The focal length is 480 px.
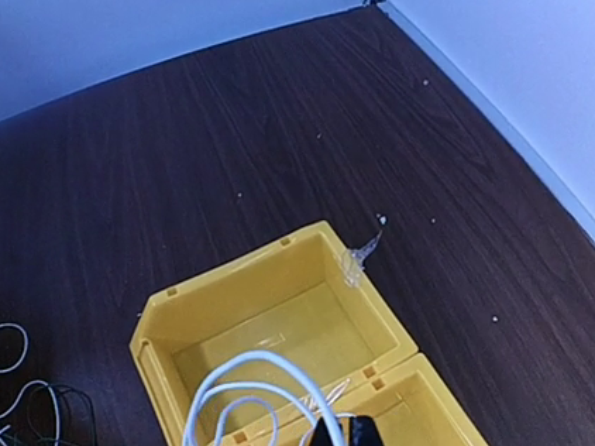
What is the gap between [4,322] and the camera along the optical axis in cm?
40.6

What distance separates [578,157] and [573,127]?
0.103 ft

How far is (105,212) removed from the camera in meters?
0.474

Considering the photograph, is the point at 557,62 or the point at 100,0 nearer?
the point at 557,62

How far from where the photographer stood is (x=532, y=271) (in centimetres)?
39.4

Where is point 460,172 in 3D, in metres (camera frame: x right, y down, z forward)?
(0.166, -0.050, 0.467)

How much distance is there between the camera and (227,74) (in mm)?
590

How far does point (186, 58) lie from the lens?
0.619 meters

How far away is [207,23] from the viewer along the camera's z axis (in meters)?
0.664

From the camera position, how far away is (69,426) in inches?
13.67

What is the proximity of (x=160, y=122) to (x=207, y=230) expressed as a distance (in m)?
0.177

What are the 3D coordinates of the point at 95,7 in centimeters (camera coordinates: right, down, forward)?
(-28.7, -29.0, 57.8)

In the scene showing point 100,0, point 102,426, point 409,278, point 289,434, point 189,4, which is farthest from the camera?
point 189,4

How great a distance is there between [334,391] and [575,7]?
0.383m

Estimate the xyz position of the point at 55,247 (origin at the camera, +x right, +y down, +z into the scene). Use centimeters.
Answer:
(-24.9, 2.9, 45.2)

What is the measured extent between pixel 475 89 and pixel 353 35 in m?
0.188

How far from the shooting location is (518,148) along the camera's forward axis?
0.490 m

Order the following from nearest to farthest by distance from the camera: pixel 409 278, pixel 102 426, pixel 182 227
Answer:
pixel 102 426
pixel 409 278
pixel 182 227

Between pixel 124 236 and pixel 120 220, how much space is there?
22 mm

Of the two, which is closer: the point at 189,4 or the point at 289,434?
the point at 289,434

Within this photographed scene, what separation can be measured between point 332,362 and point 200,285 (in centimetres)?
12.0

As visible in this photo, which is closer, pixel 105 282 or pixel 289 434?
pixel 289 434

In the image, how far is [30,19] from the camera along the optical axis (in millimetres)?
551
